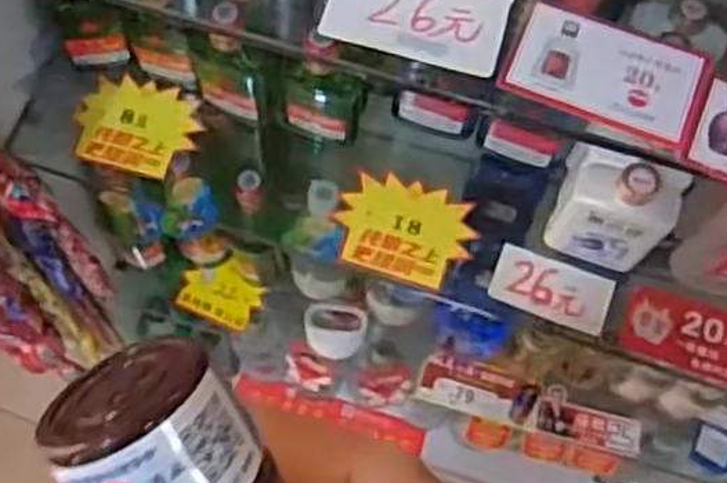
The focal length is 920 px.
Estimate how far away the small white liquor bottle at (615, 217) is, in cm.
64.8
